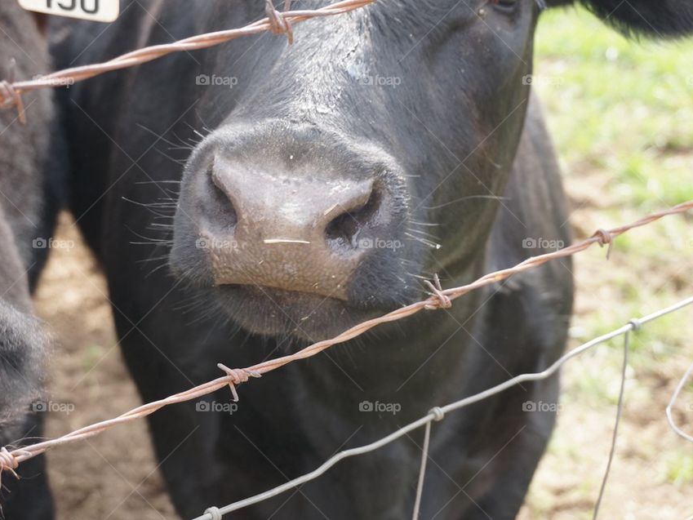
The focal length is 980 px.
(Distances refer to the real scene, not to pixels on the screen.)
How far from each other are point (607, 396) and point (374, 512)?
6.24 feet

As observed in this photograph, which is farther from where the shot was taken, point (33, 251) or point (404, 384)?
point (33, 251)

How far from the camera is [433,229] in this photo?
295 centimetres

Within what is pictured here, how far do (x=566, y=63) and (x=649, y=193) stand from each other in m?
1.92

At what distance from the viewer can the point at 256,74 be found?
9.21 ft

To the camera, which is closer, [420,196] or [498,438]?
[420,196]

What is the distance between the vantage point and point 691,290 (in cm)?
538

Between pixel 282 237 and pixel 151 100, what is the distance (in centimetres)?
190

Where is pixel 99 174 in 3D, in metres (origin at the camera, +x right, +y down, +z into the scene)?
(-1.11, -0.39, 4.43)

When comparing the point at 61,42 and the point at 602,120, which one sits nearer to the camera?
the point at 61,42

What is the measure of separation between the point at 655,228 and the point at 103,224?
10.8ft

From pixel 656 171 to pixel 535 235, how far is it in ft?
8.76

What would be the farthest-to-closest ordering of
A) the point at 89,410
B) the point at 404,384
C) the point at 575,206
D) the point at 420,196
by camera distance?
the point at 575,206
the point at 89,410
the point at 404,384
the point at 420,196

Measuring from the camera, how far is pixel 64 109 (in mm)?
4650

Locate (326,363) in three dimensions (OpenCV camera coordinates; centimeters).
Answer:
(-7, 35, 334)

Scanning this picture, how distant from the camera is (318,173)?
2.24 m

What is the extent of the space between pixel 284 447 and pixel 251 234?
141 centimetres

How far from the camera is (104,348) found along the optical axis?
560 centimetres

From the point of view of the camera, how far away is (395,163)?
8.18ft

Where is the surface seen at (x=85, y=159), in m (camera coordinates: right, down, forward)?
(-1.21, -0.47, 4.56)

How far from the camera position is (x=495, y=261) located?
3690 millimetres

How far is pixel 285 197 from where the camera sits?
2.18 m

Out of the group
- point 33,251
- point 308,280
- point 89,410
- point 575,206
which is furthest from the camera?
point 575,206
